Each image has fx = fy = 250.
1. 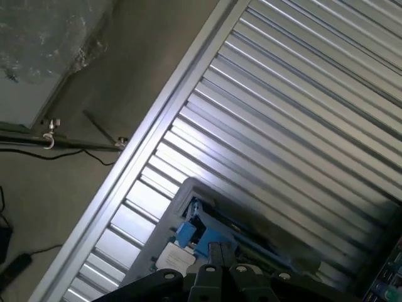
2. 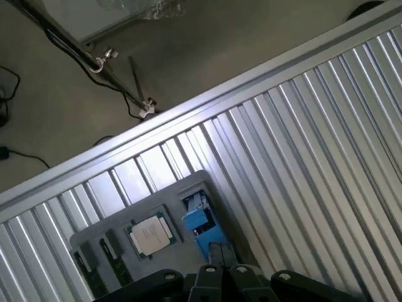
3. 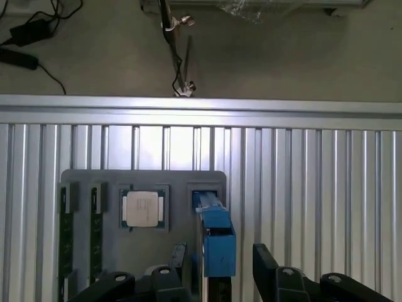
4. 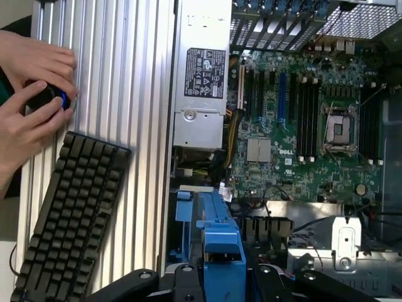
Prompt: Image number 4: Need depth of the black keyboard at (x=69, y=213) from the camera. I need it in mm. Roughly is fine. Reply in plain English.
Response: It's roughly 440 mm from the lens.

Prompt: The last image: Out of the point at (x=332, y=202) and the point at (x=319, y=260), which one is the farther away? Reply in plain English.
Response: The point at (x=332, y=202) is farther.

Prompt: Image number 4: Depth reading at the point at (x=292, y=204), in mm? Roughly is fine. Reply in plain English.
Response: 476 mm.

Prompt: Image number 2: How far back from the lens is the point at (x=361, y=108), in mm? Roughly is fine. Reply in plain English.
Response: 346 mm, roughly.

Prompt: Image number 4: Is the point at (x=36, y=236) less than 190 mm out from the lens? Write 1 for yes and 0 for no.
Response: 0

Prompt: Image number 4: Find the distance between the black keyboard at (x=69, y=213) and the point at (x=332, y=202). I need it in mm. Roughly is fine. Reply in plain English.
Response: About 491 mm apart.

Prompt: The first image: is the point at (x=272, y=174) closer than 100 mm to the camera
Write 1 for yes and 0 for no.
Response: 0

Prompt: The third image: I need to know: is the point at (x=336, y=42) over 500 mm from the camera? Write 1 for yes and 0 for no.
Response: 1

